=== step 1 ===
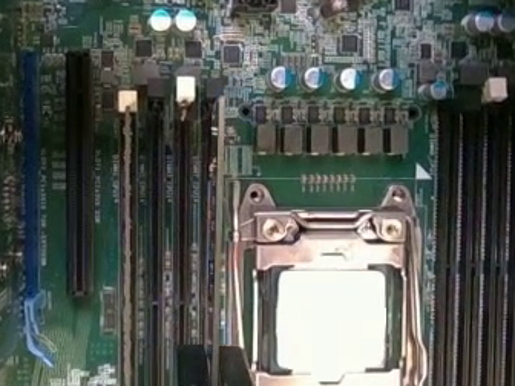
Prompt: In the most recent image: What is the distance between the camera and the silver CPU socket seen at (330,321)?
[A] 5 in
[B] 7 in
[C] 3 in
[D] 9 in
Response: D

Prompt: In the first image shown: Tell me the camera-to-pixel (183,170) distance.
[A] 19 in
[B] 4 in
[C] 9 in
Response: C

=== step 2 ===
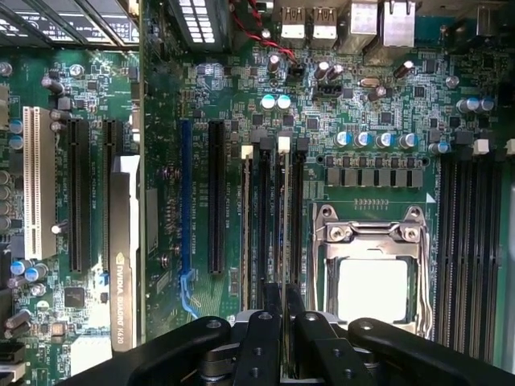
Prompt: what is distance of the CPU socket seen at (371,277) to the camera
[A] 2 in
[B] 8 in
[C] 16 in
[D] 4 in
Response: B

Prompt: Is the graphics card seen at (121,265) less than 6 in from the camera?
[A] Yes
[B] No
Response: A

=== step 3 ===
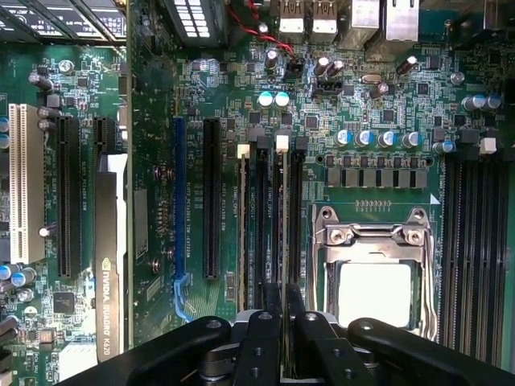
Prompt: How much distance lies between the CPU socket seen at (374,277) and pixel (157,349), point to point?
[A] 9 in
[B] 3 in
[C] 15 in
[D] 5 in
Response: D

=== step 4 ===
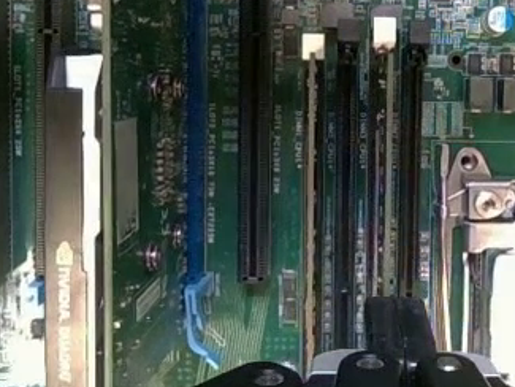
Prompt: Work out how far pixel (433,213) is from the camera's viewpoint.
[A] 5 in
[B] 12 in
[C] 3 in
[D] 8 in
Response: D

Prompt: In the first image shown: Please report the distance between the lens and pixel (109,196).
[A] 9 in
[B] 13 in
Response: A

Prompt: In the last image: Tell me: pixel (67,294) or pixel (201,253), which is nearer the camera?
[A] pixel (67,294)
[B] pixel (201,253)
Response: A

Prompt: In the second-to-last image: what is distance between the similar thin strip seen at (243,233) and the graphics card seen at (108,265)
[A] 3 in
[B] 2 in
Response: A

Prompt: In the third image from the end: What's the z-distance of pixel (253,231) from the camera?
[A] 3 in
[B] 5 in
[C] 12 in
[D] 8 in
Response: D

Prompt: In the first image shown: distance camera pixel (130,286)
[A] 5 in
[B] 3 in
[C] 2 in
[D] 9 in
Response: D

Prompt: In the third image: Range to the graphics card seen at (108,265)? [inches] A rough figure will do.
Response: 5 in

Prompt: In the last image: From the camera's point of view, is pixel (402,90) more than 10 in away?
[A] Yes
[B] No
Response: B

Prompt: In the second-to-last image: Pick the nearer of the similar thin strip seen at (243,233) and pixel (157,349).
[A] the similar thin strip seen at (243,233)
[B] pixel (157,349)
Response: B

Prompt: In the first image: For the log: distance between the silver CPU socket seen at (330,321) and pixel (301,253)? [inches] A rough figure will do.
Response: 1 in

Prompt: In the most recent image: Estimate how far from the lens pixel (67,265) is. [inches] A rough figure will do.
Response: 5 in

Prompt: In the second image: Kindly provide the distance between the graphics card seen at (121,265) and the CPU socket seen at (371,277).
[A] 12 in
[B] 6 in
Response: B

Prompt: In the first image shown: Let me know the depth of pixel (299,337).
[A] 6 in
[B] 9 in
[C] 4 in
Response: B

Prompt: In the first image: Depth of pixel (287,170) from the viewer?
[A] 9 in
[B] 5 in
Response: A

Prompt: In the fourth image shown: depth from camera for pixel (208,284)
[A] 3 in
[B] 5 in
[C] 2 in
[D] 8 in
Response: D

